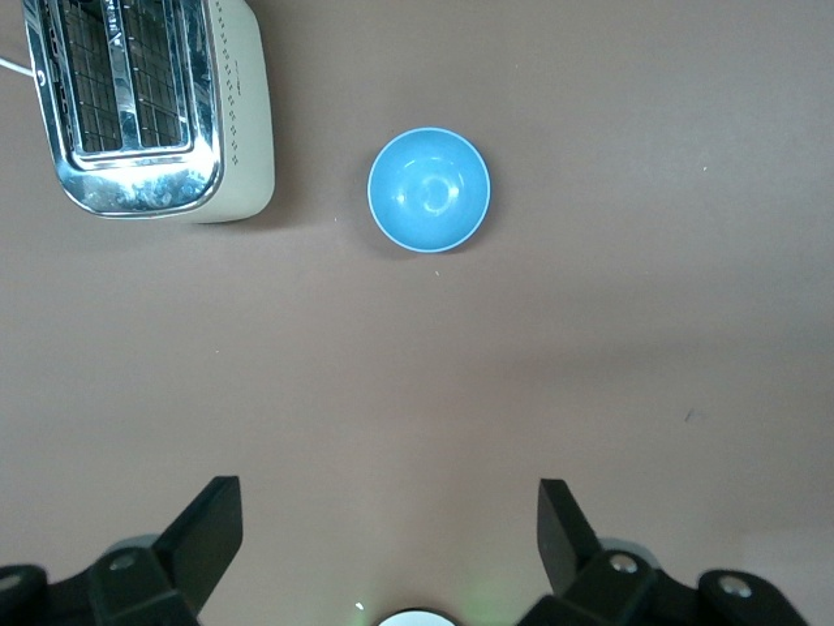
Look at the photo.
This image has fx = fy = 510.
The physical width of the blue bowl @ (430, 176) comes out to 13.9 cm.
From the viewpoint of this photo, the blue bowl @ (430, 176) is 59.2 cm away.
